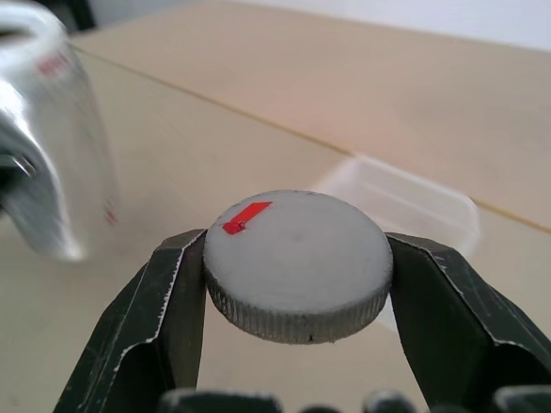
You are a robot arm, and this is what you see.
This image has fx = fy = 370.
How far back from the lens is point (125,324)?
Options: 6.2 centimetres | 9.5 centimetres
6.2 centimetres

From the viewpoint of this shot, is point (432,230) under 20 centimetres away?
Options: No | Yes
No

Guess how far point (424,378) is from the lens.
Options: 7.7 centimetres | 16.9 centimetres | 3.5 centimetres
7.7 centimetres

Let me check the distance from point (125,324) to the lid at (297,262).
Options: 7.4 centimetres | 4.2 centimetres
4.2 centimetres

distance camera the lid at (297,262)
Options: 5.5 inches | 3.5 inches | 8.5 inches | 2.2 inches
3.5 inches

